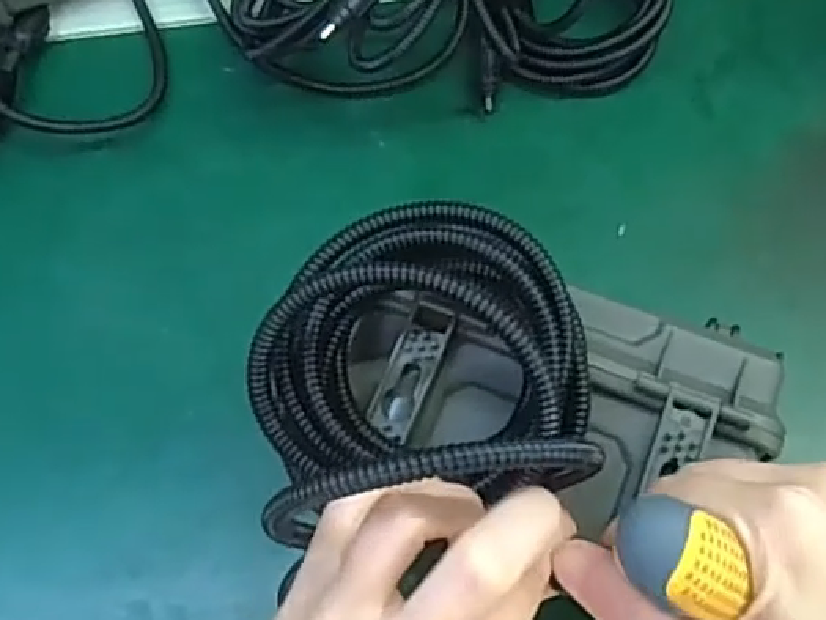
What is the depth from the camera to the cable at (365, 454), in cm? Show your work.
Edge pixels: (247, 398), (582, 321)
True size parallel to the image plane ≈ 11.7 cm
Apparent size = sqrt((582 - 247)^2 + (398 - 321)^2) = 344 px
Focal length ≈ 880 px
Depth = focal length * true size / apparent size = 880 * 11.7 / 344 = 29.9 cm
